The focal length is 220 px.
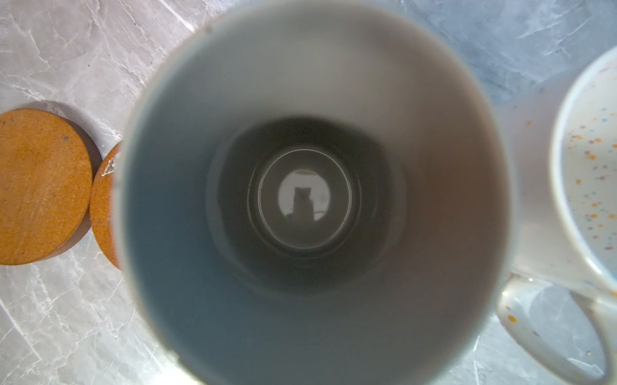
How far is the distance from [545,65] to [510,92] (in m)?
0.037

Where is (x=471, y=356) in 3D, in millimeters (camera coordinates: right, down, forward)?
(128, 120, 162)

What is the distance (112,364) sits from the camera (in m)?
0.163

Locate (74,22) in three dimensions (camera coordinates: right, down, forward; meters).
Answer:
(-0.193, -0.131, 0.183)

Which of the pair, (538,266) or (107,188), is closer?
(538,266)

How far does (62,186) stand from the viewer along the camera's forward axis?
0.161 meters

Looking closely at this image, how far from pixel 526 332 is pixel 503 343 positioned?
88 mm

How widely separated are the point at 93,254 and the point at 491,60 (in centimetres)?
35.2

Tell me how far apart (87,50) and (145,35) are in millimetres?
50

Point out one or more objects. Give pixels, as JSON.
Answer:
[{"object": "speckled mug", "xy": [584, 167]}]

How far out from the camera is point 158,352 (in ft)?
0.535

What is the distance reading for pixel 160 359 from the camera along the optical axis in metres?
0.163

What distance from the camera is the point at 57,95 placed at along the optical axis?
17.8 centimetres

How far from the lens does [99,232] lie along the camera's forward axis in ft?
0.519

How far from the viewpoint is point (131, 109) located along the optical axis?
17.7 centimetres

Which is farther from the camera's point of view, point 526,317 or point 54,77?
point 54,77

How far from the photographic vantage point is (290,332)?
0.234 ft

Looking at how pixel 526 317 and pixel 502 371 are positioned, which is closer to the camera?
pixel 526 317
